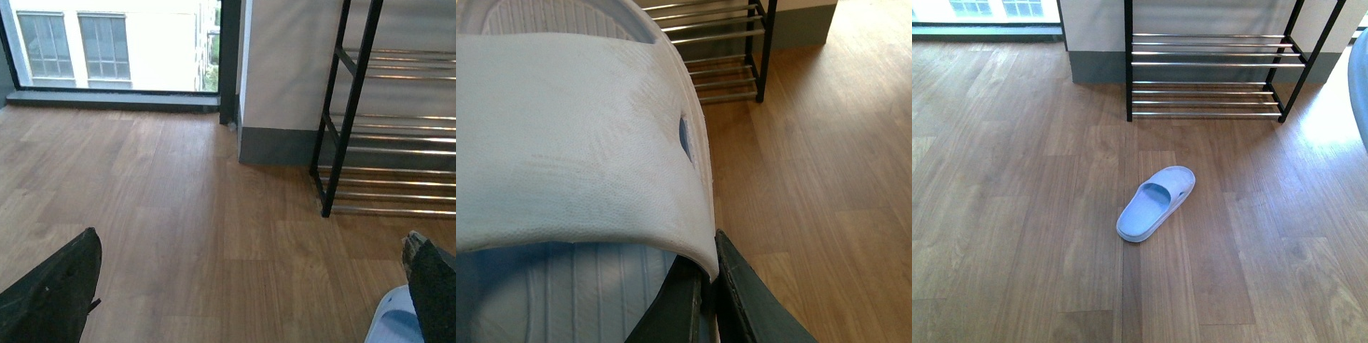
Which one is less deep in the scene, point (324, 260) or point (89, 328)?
point (89, 328)
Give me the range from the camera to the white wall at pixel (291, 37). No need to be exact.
around 0.85m
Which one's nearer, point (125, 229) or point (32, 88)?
point (125, 229)
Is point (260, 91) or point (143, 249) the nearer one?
point (143, 249)
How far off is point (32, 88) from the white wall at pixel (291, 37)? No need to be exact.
around 1.14m
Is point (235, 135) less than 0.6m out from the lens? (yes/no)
no
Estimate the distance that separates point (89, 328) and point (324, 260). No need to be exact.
around 0.47m
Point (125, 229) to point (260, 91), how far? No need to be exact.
around 0.46m
